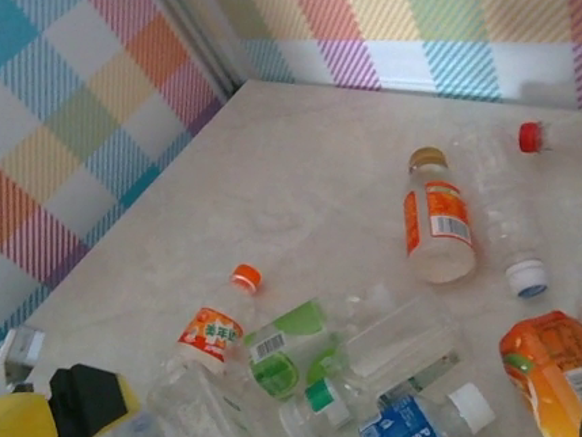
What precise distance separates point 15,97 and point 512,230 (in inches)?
26.37

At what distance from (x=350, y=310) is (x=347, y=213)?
172 mm

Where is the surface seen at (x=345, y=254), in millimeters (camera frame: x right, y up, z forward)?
(59, -39, 573)

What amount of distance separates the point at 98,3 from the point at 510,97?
1.970 ft

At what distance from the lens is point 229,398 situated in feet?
1.489

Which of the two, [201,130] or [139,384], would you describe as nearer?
[139,384]

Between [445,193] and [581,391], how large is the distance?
0.705 ft

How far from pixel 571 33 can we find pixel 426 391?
0.367m

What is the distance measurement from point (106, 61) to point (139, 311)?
0.403m

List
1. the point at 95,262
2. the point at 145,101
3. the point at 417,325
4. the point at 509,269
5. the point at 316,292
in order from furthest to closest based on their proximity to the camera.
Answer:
the point at 145,101 → the point at 95,262 → the point at 316,292 → the point at 509,269 → the point at 417,325

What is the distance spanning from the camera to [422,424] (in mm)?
359

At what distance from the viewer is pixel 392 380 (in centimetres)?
40.6

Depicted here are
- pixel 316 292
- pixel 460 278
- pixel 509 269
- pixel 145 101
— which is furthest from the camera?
pixel 145 101

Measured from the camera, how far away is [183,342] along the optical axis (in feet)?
1.693

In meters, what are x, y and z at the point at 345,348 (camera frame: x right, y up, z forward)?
(0.045, -0.107, 0.438)

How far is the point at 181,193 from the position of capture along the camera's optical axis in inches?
31.40

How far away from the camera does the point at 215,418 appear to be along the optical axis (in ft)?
1.352

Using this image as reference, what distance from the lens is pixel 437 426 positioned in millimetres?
359

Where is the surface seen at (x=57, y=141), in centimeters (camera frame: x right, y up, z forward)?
(-34.7, 11.4, 80.3)

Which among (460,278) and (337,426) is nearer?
(337,426)

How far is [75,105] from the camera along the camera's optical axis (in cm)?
80.8

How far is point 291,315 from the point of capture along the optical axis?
0.479m
